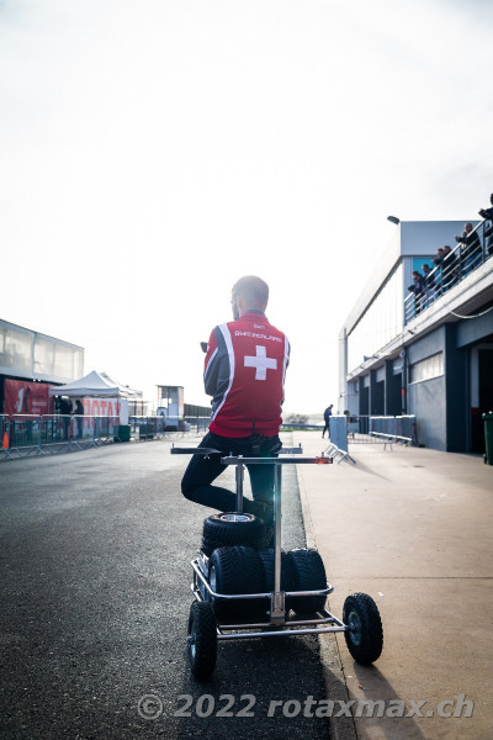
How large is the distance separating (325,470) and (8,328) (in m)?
22.2

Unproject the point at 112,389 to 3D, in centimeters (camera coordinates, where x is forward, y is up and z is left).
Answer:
(2369, -82, 571)

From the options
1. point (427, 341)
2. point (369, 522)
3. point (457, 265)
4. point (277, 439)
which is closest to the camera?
point (277, 439)

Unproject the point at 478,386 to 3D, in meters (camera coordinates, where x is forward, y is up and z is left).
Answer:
(18.70, -0.56, -7.83)

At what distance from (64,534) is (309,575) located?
379 centimetres

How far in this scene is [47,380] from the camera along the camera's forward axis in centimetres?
3438

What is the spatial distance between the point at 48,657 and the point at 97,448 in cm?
1967

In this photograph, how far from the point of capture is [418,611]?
3436 millimetres

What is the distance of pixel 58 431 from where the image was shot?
2066cm

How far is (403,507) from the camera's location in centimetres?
737

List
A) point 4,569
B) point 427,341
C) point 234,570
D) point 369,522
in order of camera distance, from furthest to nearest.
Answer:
1. point 427,341
2. point 369,522
3. point 4,569
4. point 234,570

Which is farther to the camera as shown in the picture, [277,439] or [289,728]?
[277,439]

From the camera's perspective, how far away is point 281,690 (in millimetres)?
2457

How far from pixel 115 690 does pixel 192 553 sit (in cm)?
253

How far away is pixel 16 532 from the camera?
593 centimetres

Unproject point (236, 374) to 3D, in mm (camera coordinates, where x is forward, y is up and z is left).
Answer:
(3049, -24, 58)

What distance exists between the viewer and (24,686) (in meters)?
2.47

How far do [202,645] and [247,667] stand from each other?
357 mm

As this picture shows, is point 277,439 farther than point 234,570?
Yes

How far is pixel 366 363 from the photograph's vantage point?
39406 millimetres

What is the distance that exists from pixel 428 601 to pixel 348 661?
109 centimetres

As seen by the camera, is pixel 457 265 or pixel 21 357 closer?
pixel 457 265

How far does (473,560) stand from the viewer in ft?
15.2
